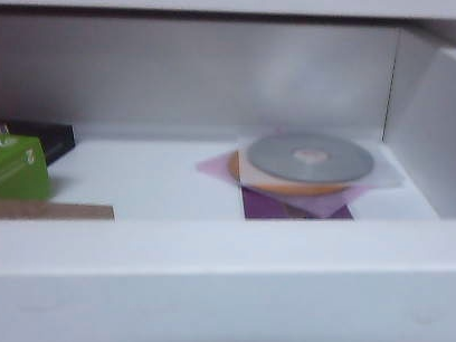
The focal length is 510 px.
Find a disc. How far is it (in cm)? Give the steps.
Position in the image: (291, 157)
Edge pixels: (248, 158), (372, 158)
Apparent span = 372 − 248 = 124 px
Real span ≈ 11.4 cm
Distance from the camera = focal length × real span ÷ apparent span = 510 × 11.4 ÷ 124 = 46.9 cm
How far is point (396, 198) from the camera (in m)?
0.422
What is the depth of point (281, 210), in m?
0.393
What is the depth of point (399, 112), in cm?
47.5
